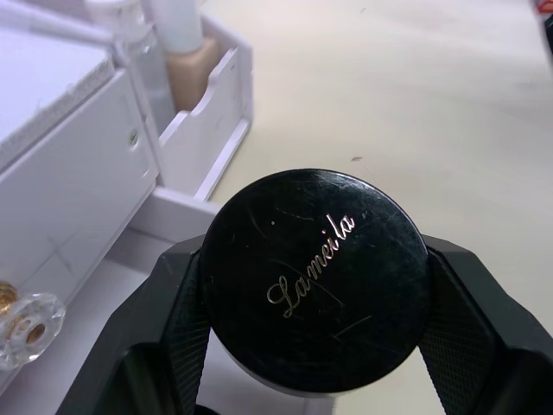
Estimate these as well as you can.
[INFO] pixel x=82, y=196 depth: 10.3 cm
[INFO] which farther pixel x=20, y=137 or pixel x=216, y=130: Pixel x=216, y=130
[INFO] lens-to-pixel x=46, y=115 distance: 8.9 cm
